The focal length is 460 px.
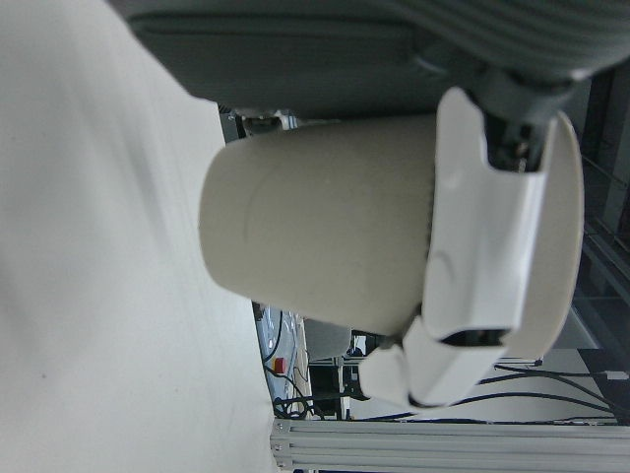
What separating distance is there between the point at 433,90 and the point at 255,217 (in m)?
0.055

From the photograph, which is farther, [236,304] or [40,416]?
[236,304]

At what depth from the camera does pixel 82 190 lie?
0.231 m

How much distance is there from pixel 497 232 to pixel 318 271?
47 mm

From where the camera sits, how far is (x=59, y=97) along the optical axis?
0.216 metres

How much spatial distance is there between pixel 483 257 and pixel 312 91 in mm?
46

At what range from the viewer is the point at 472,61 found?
7.2 cm

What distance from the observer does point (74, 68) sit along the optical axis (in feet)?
0.746

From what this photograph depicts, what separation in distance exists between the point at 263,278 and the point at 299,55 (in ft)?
0.205

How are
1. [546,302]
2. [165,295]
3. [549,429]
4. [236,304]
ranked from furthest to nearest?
[549,429] → [236,304] → [165,295] → [546,302]

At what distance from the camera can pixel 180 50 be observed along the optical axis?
8.0 centimetres

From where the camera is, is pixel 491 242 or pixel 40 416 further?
pixel 40 416

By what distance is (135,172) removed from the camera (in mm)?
283

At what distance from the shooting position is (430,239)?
9.6 centimetres

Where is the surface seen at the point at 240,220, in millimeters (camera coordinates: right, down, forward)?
(-20, -4, 122)

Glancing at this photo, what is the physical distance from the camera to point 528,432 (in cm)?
56.7

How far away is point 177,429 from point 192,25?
0.322 meters

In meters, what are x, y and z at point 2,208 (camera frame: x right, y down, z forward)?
(-0.125, -0.010, 0.181)

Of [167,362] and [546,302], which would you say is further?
[167,362]

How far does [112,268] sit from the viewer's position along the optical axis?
0.256 metres

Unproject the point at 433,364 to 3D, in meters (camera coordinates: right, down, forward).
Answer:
(0.024, 0.027, 0.093)

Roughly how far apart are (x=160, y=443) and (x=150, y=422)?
0.025 metres

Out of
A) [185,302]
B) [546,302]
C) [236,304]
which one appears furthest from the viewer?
[236,304]
